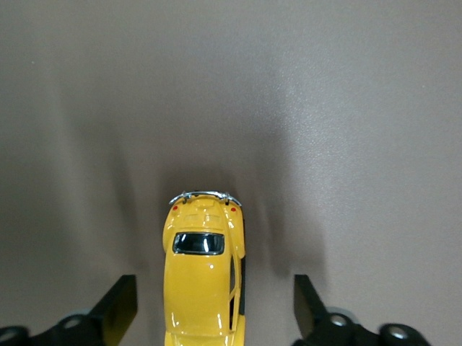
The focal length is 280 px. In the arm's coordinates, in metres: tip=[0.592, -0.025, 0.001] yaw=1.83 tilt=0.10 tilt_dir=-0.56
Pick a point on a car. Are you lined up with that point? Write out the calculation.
Car: pixel (204, 277)
Spot straight below the gripper: (215, 281)
Gap right in the picture ≈ -0.002 m
Gap up in the picture ≈ 0.017 m
Picture right, in the arm's axes = (cos(yaw), sin(yaw)) = (cos(1.83), sin(1.83)) = (-0.256, 0.967)
Picture up, in the arm's axes = (-sin(yaw), cos(yaw)) = (-0.967, -0.256)
Move = gap right * picture right + gap up * picture up = -0.002 * (-0.256, 0.967) + 0.017 * (-0.967, -0.256) = (-0.016, -0.006) m
Goal = tip + move = (0.592, -0.025) + (-0.016, -0.006) = (0.576, -0.031) m
Length of the move = sqrt((-0.016)^2 + (-0.006)^2) = 0.017 m
Lined up (within 0.02 m)? 0.017 < 0.02, so yes
